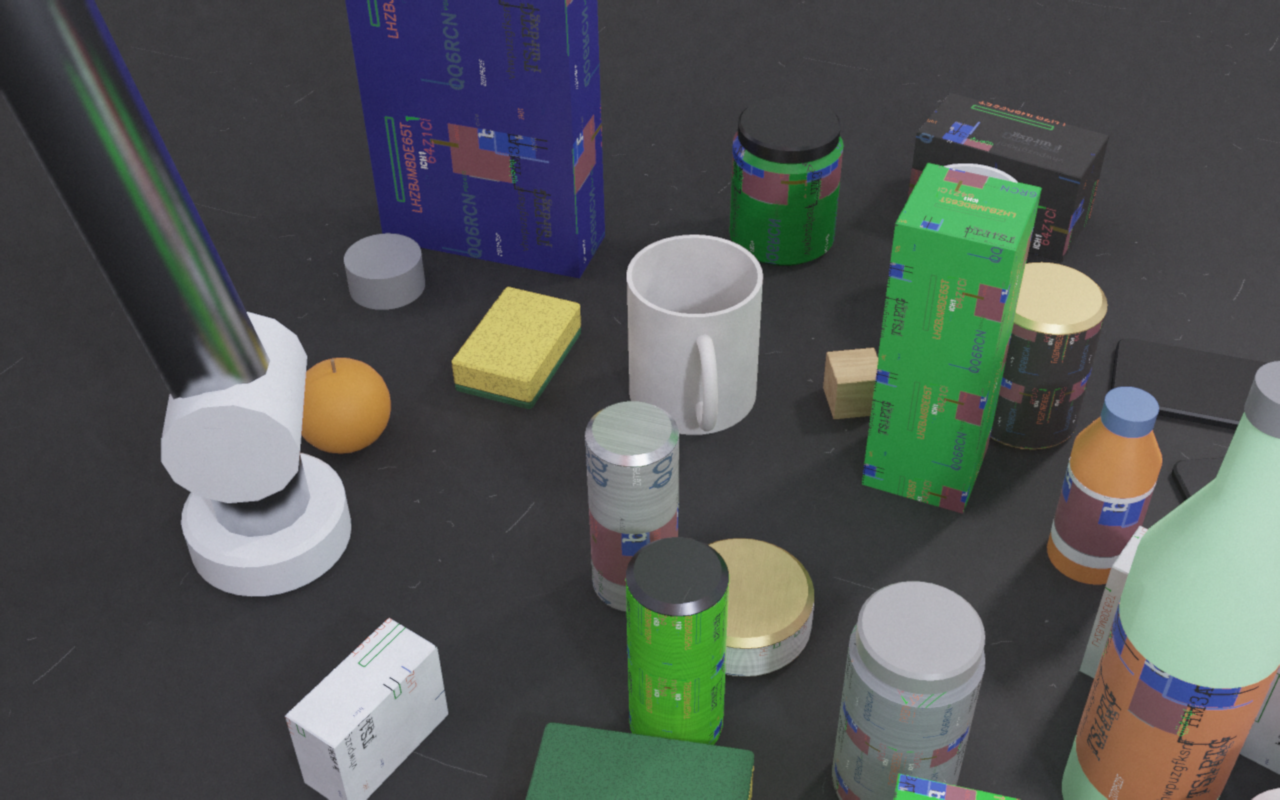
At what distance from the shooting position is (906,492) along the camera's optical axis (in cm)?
95.6

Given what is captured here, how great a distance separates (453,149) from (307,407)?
25.1 centimetres

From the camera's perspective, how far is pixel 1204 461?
970 mm

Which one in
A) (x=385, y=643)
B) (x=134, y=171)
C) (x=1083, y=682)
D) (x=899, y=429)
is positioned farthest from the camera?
(x=899, y=429)

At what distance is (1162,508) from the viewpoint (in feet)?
3.115

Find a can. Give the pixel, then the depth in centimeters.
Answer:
(629,489), 81.2 centimeters

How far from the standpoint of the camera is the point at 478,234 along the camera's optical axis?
114.5 cm

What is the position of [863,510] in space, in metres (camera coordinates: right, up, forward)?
(0.147, -0.073, 0.951)

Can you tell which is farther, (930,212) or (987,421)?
(987,421)

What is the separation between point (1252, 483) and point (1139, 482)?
0.782ft

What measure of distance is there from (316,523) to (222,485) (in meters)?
0.076

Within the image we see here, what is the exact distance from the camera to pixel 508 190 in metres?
1.106

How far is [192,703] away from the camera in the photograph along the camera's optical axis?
84.2 centimetres

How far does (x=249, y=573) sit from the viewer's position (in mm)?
883

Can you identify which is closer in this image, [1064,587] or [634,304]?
[1064,587]

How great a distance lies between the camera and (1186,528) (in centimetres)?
64.1

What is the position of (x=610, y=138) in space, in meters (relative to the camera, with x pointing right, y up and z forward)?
(-0.026, 0.234, 1.295)

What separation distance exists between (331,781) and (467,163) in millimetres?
506
